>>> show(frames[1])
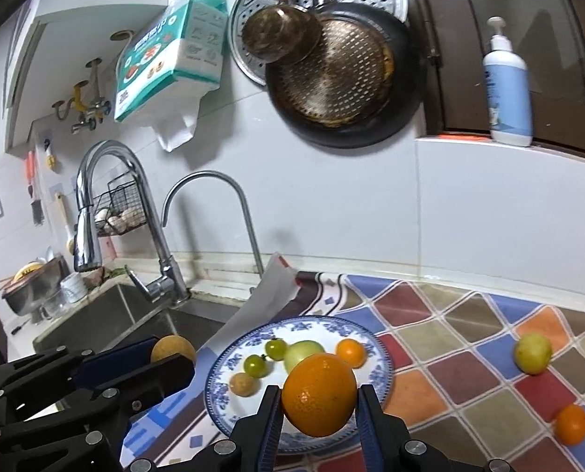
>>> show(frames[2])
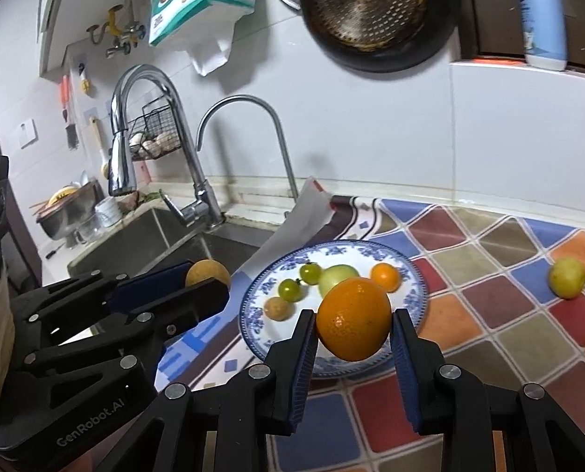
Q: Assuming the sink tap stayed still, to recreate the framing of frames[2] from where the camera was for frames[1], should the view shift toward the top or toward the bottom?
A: Toward the bottom.
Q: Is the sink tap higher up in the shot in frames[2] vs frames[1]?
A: Yes.
